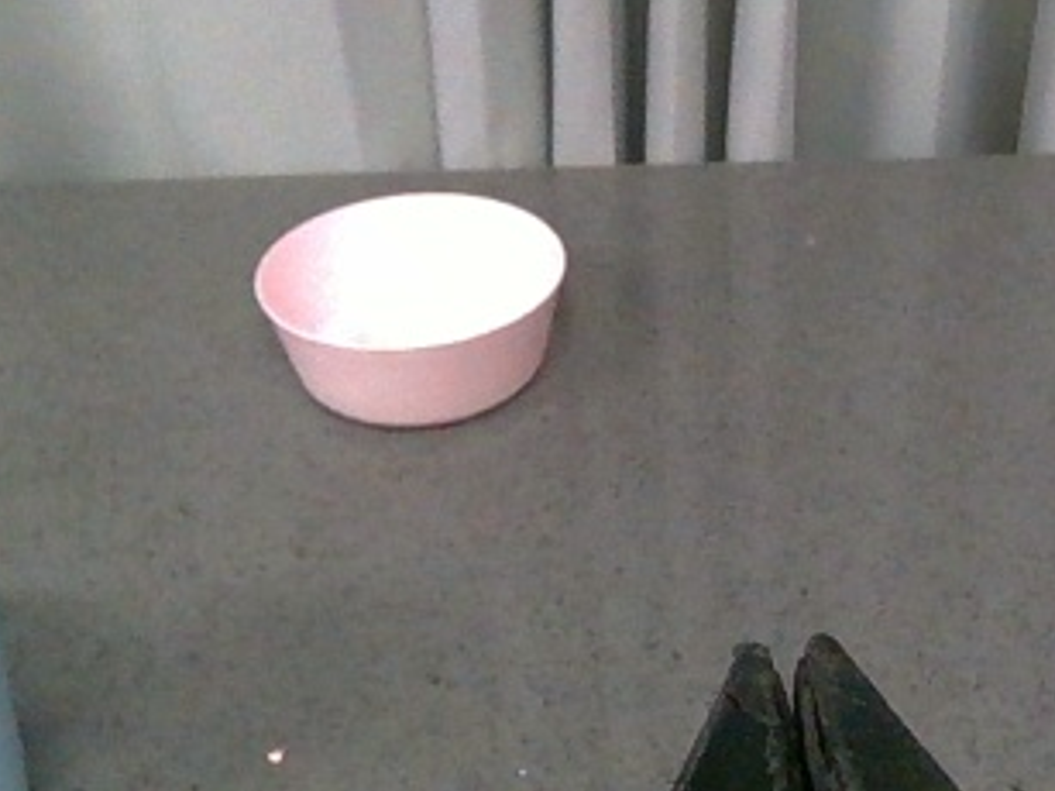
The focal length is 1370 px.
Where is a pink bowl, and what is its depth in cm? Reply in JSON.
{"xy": [410, 304], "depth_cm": 58.2}
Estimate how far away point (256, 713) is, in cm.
40.0
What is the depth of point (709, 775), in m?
0.082
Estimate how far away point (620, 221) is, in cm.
66.0
